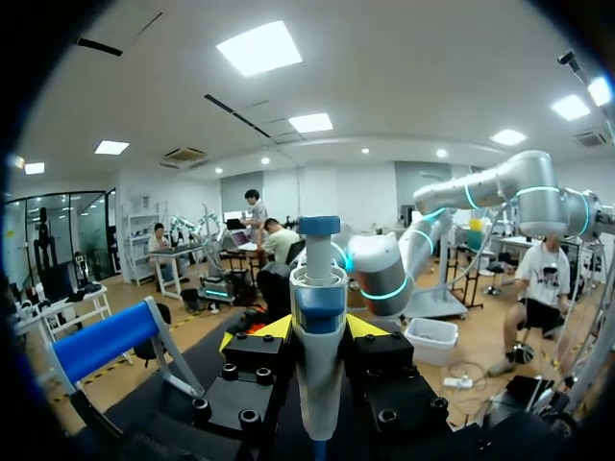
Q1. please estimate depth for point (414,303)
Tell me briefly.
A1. Roughly 7.0 feet.

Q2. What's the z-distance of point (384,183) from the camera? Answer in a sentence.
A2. The depth is 16.6 feet.

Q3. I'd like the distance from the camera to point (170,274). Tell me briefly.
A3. About 10.6 feet.

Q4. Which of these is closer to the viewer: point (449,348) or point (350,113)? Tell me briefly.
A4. Point (449,348).

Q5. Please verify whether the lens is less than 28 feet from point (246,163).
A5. yep

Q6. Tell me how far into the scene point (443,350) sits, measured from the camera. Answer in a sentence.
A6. The depth is 3.7 feet.

